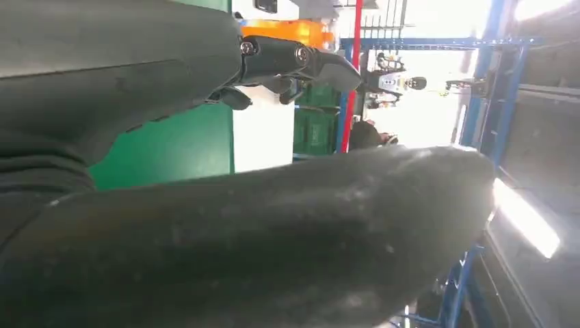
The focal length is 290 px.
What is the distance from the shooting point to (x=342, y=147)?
2.589 meters

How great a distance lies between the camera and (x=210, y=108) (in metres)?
0.742

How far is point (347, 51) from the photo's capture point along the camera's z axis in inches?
89.48

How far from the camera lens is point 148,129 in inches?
22.09
